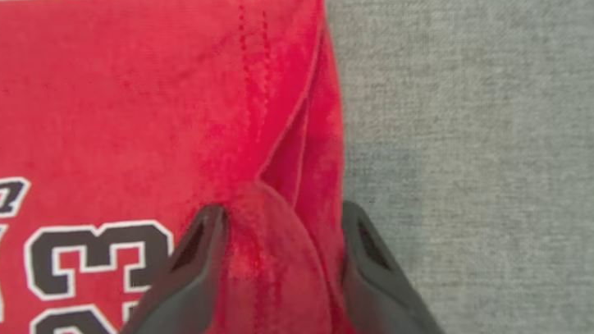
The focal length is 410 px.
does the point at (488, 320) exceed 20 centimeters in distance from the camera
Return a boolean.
False
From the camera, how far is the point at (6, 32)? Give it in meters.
0.098
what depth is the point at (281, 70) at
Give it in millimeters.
98
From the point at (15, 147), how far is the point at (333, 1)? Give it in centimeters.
8.6
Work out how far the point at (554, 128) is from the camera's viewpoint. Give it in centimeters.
10.1
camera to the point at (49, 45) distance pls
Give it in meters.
0.098
